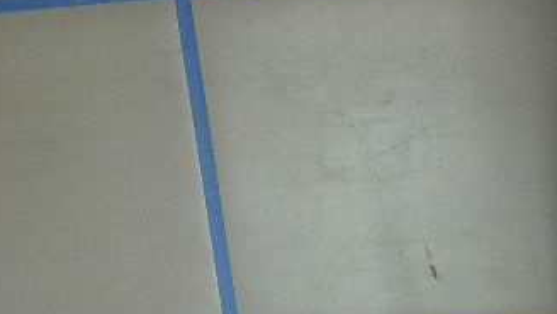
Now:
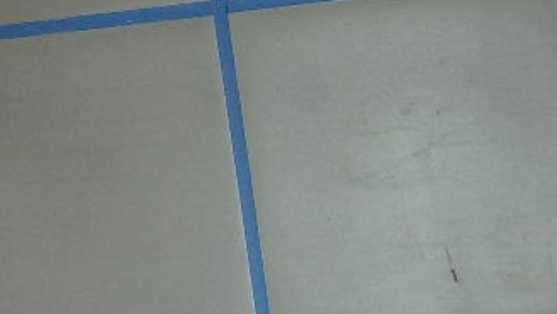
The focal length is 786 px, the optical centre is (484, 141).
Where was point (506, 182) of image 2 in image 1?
[490, 176]
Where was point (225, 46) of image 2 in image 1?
[187, 31]
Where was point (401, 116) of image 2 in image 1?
[379, 107]
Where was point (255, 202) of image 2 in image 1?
[221, 197]
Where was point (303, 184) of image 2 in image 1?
[273, 178]
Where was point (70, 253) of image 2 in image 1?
[15, 252]
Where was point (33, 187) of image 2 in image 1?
out of view
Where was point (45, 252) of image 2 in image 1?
out of view
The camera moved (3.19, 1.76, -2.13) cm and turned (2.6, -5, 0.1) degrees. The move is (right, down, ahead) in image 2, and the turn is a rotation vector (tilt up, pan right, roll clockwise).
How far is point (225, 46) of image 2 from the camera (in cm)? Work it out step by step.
Match in image 1: (187, 31)
Lens distortion: small
With the camera's turn undone = (187, 31) rotated by (-2.6, 5, -0.1) degrees = (264, 70)
Shift in x = 264 - 225 = 39 px
Pixels from centre = 264 - 484 = -220 px
Depth = (focal length * move right - pixels from centre * move ahead) / shift = (786 * 3.19 - (-220) * (-2.13)) / 39 = (2507.34 - 468.6) / 39 = 2038.74 / 39 = 52.3 cm
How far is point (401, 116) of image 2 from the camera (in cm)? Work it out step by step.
Match in image 1: (379, 107)
Lens distortion: small
With the camera's turn undone = (379, 107) rotated by (-2.6, 5, -0.1) degrees = (448, 143)
Shift in x = 448 - 401 = 47 px
Pixels from centre = 448 - 484 = -36 px
Depth = (focal length * move right - pixels from centre * move ahead) / shift = (786 * 3.19 - (-36) * (-2.13)) / 47 = (2507.34 - 76.68) / 47 = 2430.66 / 47 = 51.7 cm
